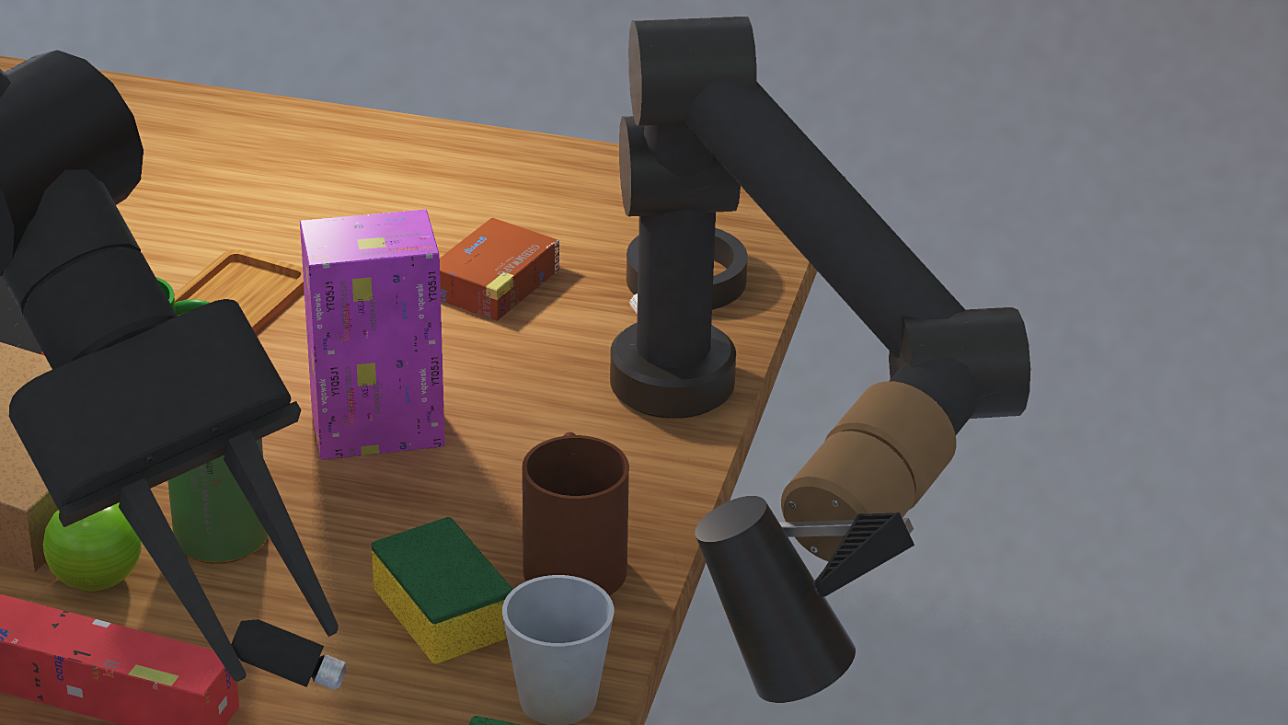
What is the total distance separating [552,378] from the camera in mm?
2006

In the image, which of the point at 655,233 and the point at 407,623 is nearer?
the point at 407,623

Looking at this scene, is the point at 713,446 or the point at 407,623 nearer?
the point at 407,623

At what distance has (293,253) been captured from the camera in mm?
2150

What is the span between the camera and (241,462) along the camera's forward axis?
48.58 inches

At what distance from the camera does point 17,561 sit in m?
1.800

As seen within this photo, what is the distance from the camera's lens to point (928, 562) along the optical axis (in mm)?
3330

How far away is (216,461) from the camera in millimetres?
1757

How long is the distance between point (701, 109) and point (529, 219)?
1.489 ft

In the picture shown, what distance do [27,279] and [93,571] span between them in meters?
0.547

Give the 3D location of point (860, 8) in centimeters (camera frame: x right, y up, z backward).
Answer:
(38.4, 62.7, -463.8)

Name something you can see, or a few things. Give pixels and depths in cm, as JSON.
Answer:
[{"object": "cup", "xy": [557, 645], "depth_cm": 162.9}, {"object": "sponge", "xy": [441, 589], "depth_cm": 172.7}]

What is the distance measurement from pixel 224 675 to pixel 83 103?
0.504m

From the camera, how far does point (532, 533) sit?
1.765 meters

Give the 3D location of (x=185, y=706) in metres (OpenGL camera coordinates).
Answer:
(-0.288, -0.215, -1.640)

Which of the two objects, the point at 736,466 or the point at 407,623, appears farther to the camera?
the point at 736,466

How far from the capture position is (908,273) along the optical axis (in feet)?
5.685

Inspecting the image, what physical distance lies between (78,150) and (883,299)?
2.105ft
